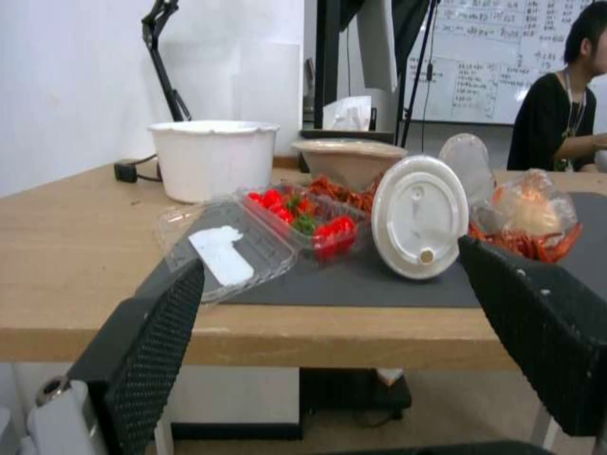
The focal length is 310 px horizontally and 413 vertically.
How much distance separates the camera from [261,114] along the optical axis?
2.492 feet

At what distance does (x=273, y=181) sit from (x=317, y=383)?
2.350 ft

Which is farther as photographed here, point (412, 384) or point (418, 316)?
point (412, 384)

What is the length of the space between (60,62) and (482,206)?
0.969 m

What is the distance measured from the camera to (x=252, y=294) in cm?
26.1

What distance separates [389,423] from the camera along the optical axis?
1.114m

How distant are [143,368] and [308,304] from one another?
18.3 cm

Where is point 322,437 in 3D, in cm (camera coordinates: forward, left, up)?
(105.7, -5.5, -52.7)

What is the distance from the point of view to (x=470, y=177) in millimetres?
464

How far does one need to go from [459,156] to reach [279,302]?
0.416 meters

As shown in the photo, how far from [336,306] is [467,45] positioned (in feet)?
8.963

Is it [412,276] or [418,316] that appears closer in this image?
[418,316]

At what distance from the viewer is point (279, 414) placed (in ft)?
3.361

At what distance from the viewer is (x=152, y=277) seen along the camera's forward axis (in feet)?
0.913

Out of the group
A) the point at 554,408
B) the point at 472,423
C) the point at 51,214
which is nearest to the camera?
the point at 554,408

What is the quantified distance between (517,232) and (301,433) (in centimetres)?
92.0

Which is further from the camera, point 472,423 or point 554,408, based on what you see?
point 472,423

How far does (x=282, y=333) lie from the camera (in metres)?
0.221

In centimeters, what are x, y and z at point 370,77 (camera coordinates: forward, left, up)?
(149.2, -31.3, 57.1)

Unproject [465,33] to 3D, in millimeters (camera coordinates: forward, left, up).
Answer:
(2374, -1237, 1172)

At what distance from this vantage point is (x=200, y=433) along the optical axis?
1.021 meters

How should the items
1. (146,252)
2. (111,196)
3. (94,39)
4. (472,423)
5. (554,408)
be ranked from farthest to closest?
(472,423) → (94,39) → (111,196) → (146,252) → (554,408)

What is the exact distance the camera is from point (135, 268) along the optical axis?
29.2cm
